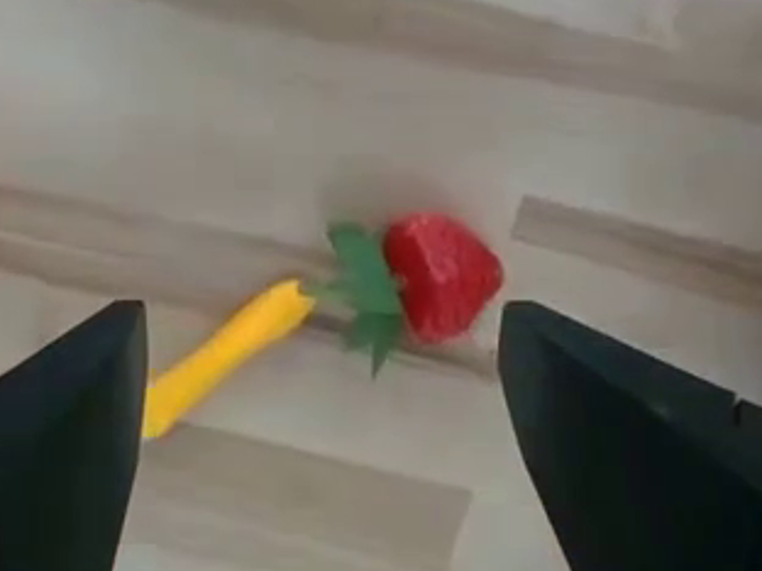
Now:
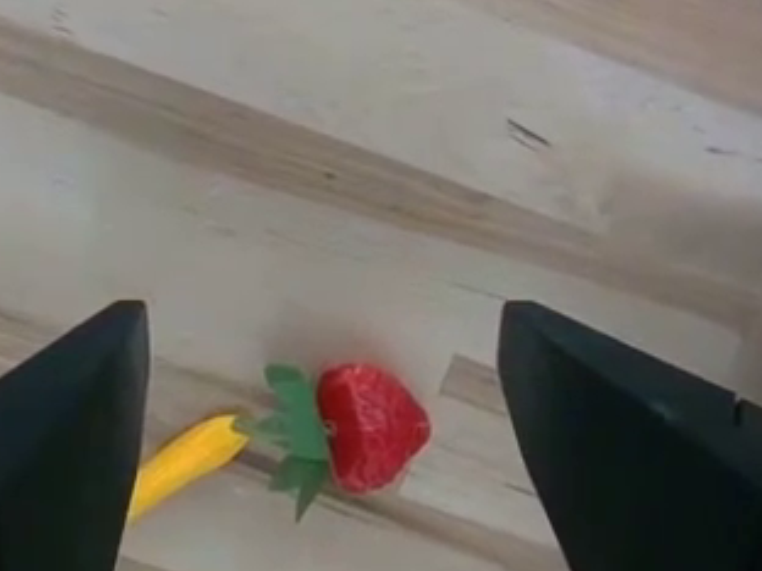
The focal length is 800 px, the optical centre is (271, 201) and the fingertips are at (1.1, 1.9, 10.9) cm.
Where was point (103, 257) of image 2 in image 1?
[150, 132]
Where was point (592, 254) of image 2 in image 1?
[669, 76]
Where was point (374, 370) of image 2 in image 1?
[442, 220]
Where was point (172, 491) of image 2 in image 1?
[243, 360]
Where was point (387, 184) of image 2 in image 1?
[439, 21]
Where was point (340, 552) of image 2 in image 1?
[419, 406]
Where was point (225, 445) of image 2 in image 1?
[293, 310]
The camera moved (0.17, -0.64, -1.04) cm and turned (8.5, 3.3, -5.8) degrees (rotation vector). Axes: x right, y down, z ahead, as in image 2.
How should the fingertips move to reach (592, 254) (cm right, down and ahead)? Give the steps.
Same point in image 1: (669, 76)
Lens distortion: small, but the point shifts too little to triangulate reliably
Depth ≈ 21.6 cm
Right of the camera = (x - centre x) · depth / focal length = (592 - 271) · 21.6 / 800 = 8.7 cm
Down from the camera = (y - centre y) · depth / focal length = (254 - 201) · 21.6 / 800 = 1.4 cm
Offset = (right, down, depth) - fingertips = (8.7, 1.4, 21.6) - (1.1, 1.9, 10.9) = (7.6, -0.5, 10.7) cm
If I closed now, would that point be between the fingertips? no
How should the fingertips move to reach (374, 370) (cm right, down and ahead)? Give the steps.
Same point in image 1: (442, 220)
Lens distortion: small, but the point shifts too little to triangulate reliably
Depth ≈ 20.3 cm
Right of the camera = (x - centre x) · depth / focal length = (374 - 271) · 20.3 / 800 = 2.6 cm
Down from the camera = (y - centre y) · depth / focal length = (370 - 201) · 20.3 / 800 = 4.3 cm
Offset = (right, down, depth) - fingertips = (2.6, 4.3, 20.3) - (1.1, 1.9, 10.9) = (1.5, 2.4, 9.4) cm
If I closed now, would that point be between the fingertips? no
